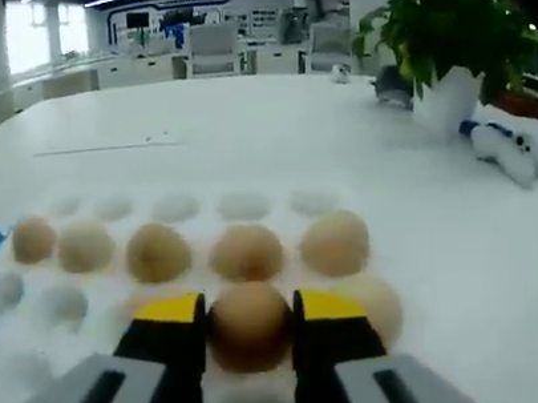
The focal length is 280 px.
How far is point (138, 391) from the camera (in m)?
0.044
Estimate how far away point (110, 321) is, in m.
0.115
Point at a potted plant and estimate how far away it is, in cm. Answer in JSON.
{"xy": [460, 36], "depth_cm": 30.2}
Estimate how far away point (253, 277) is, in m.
0.138
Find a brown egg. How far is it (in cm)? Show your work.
Position in the image: (247, 253)
Edge pixels: (211, 252), (283, 252)
Apparent span = 283 - 211 = 72 px
Physical span ~ 4.0 cm
Depth = focal length * physical span / apparent span = 280 * 4.0 / 72 = 15.6 cm
